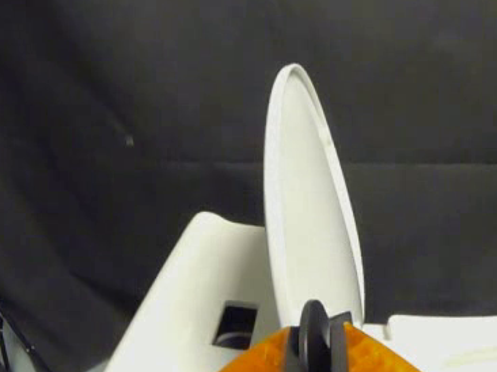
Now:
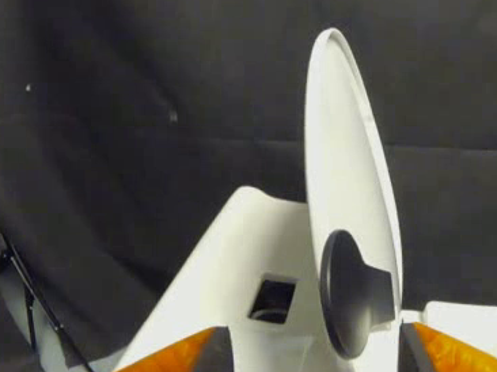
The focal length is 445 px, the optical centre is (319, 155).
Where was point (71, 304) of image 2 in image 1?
[40, 326]
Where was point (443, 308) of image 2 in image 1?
[404, 321]
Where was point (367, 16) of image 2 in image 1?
[320, 36]
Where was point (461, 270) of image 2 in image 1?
[421, 282]
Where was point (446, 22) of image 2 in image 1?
[399, 39]
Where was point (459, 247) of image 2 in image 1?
[418, 259]
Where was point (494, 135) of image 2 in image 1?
[450, 148]
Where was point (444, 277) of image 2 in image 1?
[405, 290]
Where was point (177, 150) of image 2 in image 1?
[135, 172]
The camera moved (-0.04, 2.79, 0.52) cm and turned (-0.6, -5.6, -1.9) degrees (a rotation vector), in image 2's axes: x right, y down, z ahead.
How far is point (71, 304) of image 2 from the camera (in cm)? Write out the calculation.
Same point in image 1: (40, 326)
Lens distortion: too large to triangulate
Depth ≈ 94.0 cm
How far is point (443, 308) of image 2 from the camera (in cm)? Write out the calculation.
Same point in image 1: (404, 321)
Lens distortion: too large to triangulate
Depth ≈ 55.8 cm
